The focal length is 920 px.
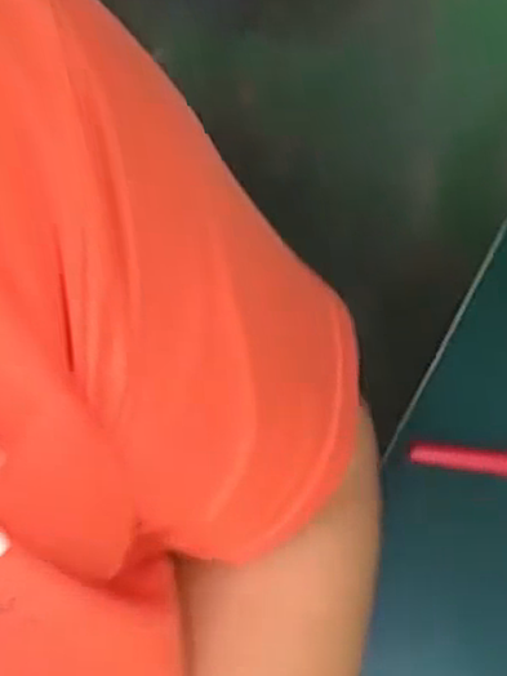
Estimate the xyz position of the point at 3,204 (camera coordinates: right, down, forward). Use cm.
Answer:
(-4.2, -2.2, 17.1)

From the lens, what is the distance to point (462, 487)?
40.8 cm

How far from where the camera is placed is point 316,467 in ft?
0.960

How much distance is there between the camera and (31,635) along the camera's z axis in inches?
8.45

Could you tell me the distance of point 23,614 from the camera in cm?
21.0

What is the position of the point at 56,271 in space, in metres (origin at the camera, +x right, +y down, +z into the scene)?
(-0.036, -0.012, 0.182)

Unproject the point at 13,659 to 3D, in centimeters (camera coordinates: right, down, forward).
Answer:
(-5.5, 7.5, 21.7)

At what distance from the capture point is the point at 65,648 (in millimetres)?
225

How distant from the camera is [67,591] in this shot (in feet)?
0.705

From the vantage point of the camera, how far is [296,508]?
0.959 ft

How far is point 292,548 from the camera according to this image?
308mm

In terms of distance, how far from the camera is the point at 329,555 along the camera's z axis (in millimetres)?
313
